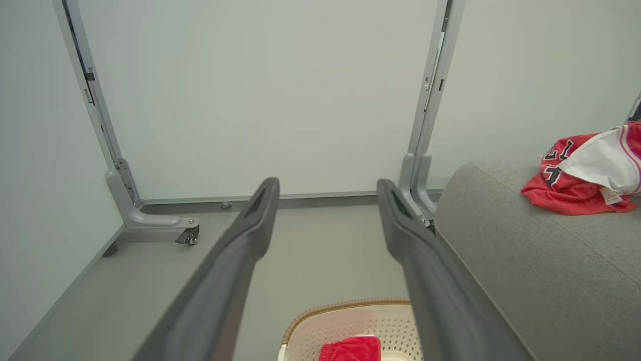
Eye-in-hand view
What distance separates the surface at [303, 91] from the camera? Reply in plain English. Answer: Roughly 29.2 inches.
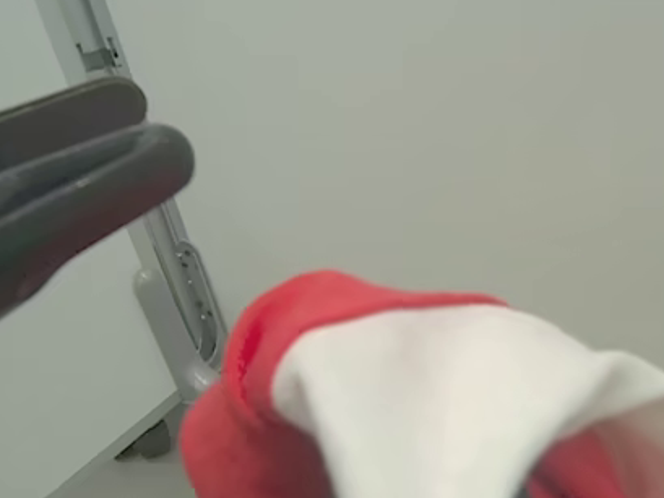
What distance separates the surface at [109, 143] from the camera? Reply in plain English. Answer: Roughly 5.2 inches.
